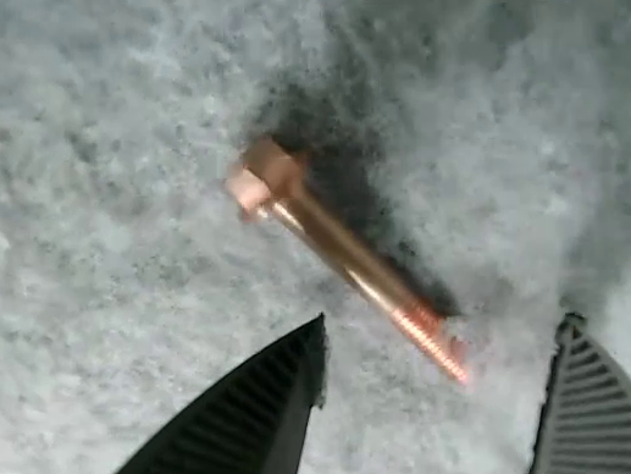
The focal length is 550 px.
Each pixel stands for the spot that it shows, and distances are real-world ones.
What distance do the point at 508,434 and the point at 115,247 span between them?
0.114 metres

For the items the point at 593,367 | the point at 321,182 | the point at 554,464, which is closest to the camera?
the point at 554,464

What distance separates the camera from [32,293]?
0.494 ft

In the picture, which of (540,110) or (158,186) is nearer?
(540,110)

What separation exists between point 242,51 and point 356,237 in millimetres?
46

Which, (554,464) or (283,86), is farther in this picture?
(283,86)

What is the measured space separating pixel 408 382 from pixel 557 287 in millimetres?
45

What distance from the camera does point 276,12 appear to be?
0.111 m

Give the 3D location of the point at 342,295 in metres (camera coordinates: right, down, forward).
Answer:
(0.007, 0.014, 0.135)

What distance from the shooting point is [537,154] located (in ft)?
0.372

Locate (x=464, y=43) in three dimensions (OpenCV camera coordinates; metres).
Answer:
(0.029, -0.037, 0.107)

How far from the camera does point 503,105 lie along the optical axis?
0.110 metres

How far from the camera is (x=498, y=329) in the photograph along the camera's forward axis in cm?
13.2

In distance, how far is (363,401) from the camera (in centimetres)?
14.8

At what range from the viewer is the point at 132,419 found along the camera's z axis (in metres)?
0.165

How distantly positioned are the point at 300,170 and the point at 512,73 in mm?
47

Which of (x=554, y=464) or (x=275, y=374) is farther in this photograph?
(x=275, y=374)

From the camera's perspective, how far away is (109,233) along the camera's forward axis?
0.138 m

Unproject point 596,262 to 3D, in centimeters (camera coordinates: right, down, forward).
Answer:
(6.3, 0.6, 12.1)

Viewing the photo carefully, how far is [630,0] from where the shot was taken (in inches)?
3.91

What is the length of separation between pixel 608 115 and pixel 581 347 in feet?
0.153

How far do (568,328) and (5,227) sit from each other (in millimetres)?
138

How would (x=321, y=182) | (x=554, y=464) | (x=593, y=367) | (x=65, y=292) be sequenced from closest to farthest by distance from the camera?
(x=554, y=464) → (x=593, y=367) → (x=321, y=182) → (x=65, y=292)
